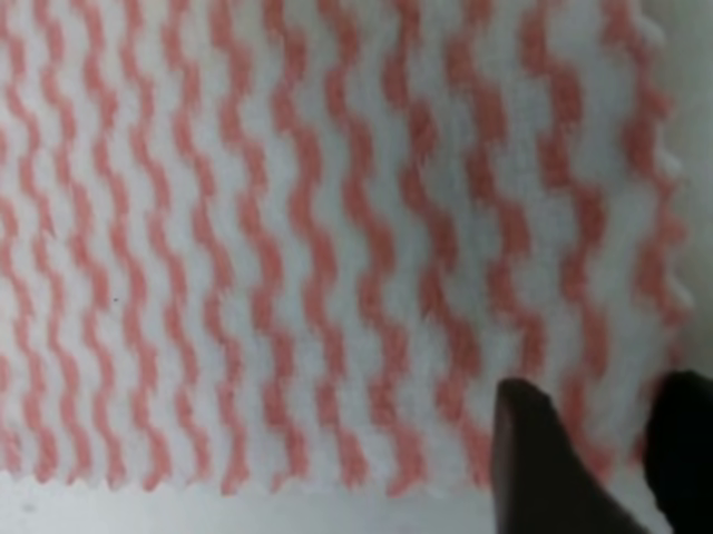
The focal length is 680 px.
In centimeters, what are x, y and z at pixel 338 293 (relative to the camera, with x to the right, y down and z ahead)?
(-0.1, 0.1, 15.3)

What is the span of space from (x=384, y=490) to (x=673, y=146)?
9.2cm

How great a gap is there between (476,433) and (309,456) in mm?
42

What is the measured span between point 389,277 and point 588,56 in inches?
2.26

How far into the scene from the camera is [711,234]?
121 mm

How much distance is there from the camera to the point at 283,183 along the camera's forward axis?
0.514 ft

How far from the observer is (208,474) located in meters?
0.176

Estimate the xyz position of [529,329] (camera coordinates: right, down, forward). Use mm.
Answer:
(36, 8, 133)

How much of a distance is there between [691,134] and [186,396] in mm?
129

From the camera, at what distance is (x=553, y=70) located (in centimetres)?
12.7

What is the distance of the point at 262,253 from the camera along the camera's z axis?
16.1 cm

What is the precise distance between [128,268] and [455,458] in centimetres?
9.8

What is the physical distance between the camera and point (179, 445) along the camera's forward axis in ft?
0.588

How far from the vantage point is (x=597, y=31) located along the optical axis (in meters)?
0.124

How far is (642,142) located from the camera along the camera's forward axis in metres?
0.122

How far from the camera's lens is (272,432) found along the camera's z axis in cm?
16.5

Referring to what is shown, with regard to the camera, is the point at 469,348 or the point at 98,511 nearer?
the point at 469,348

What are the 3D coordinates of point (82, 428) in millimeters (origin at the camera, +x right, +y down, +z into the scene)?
(-75, 41, 195)

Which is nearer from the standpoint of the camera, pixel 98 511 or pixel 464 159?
pixel 464 159

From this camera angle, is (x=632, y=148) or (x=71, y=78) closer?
(x=632, y=148)

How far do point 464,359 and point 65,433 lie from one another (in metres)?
0.124
